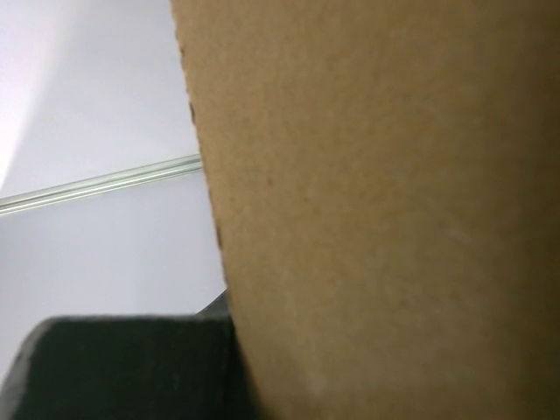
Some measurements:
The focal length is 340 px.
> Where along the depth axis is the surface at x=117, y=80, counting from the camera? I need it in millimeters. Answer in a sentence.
From the viewpoint of this photo, the surface at x=117, y=80 is 505 mm away.
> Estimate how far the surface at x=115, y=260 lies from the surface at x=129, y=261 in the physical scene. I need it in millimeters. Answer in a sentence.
The surface at x=115, y=260 lies at a distance from the surface at x=129, y=261 of about 36 mm.
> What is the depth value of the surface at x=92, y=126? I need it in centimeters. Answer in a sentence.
The z-distance from the camera to the surface at x=92, y=126 is 60.0 cm.
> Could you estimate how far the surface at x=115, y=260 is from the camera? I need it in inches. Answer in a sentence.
The surface at x=115, y=260 sits 29.7 in from the camera.
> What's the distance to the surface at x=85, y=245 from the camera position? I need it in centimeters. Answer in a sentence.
The surface at x=85, y=245 appears at a camera distance of 76.9 cm.
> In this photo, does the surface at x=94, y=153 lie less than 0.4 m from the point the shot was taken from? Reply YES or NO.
NO.
